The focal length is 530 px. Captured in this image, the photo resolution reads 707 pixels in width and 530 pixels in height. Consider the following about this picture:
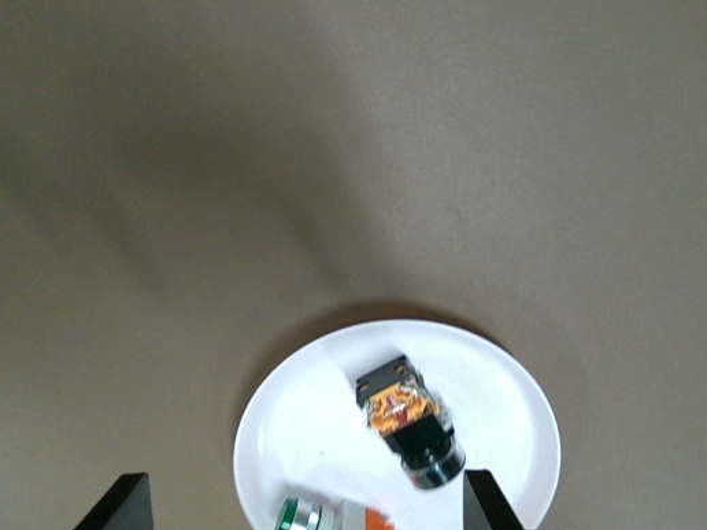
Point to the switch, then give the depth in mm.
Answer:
(407, 419), 273 mm

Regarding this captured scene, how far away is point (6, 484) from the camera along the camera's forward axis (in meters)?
0.319

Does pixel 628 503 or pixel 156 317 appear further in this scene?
pixel 628 503

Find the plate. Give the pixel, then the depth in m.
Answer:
(299, 386), 0.294 m

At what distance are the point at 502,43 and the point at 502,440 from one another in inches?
8.39

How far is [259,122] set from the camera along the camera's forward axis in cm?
26.4

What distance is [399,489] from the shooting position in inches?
12.48

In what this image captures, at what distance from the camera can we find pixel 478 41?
0.255 metres

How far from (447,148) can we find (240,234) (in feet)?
0.376

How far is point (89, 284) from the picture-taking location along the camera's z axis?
0.285 metres

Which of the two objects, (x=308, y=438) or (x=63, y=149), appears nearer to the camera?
(x=63, y=149)

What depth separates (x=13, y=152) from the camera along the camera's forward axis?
0.266 meters

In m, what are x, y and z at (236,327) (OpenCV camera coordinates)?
(-0.065, 0.035, 0.292)

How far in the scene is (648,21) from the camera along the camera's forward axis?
9.97 inches

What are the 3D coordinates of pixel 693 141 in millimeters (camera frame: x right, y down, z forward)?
(169, -61, 268)

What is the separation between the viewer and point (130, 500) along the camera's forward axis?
130mm

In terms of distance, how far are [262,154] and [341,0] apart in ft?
0.263

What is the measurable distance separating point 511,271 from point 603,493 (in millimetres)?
160

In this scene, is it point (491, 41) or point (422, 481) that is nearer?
point (491, 41)
